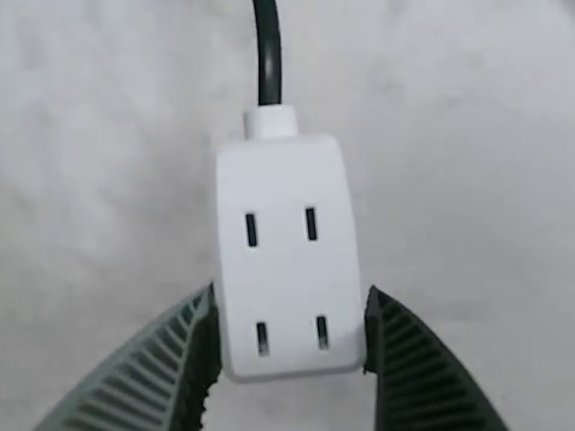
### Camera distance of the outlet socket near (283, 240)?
It's roughly 10.3cm from the lens.

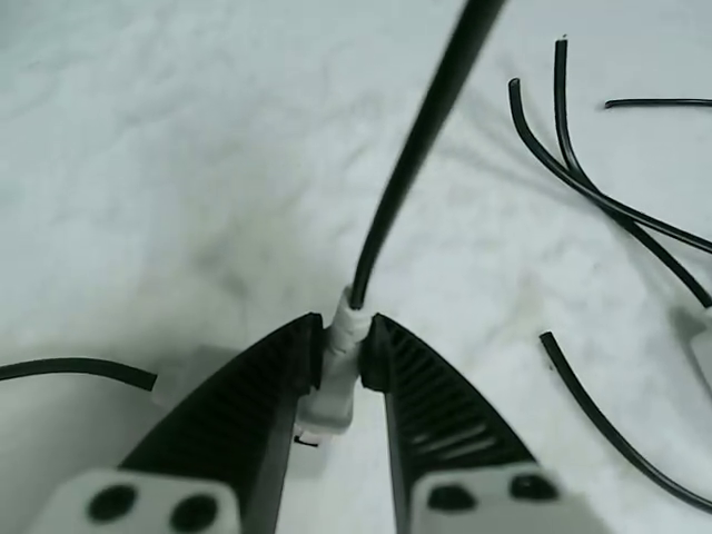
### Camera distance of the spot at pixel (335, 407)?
It's roughly 13.1cm from the lens.

